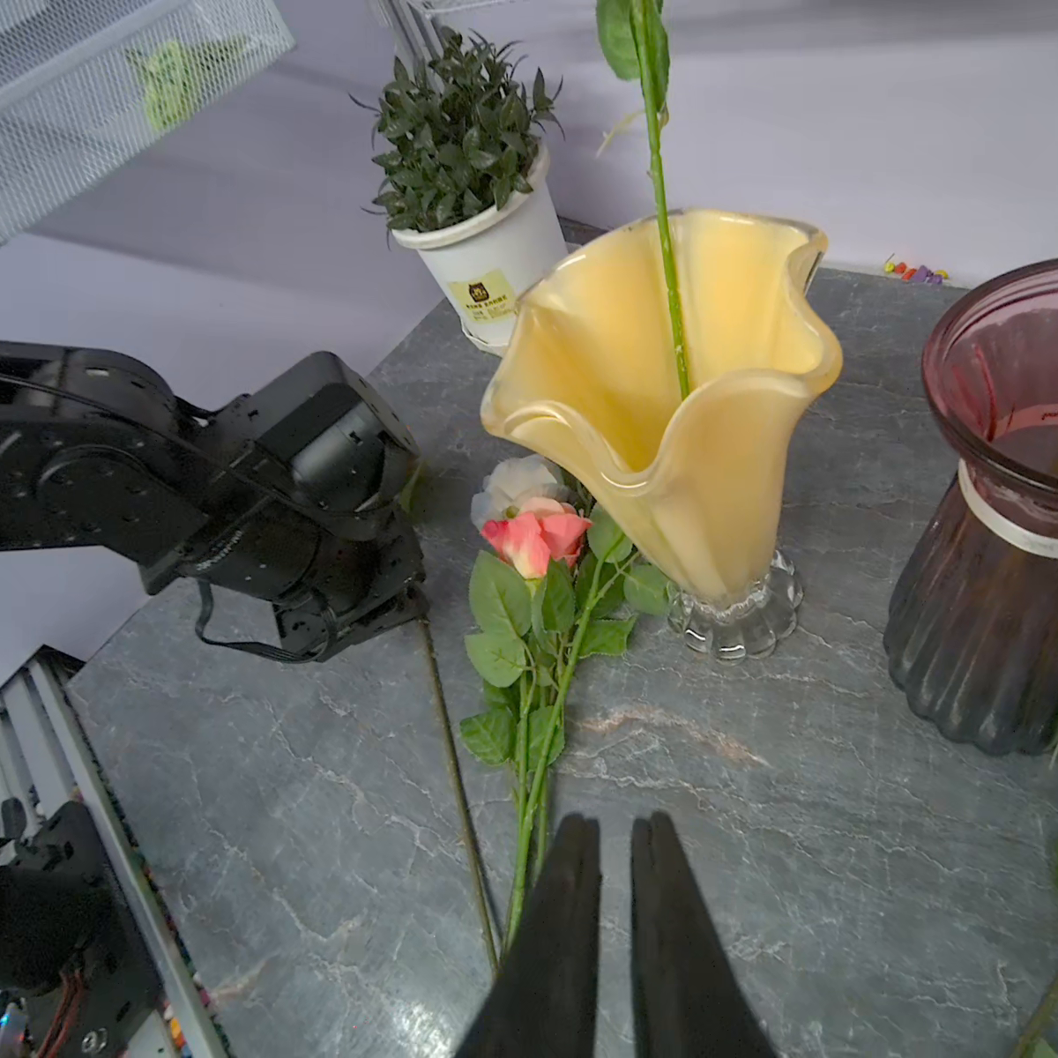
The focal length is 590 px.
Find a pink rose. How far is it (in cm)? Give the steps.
Position in the image: (530, 538)
Opposite edges: (517, 513), (573, 564)
Span in pixels = sqrt((573 - 517)^2 + (564 - 513)^2) = 76 px
True span ≈ 5.2 cm
Depth = focal length * true span / span in pixels = 590 * 5.2 / 76 = 40.4 cm
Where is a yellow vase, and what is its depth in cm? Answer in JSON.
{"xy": [683, 465], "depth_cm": 21.0}
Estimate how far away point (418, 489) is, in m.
0.57
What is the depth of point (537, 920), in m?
0.07
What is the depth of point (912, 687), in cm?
30.6
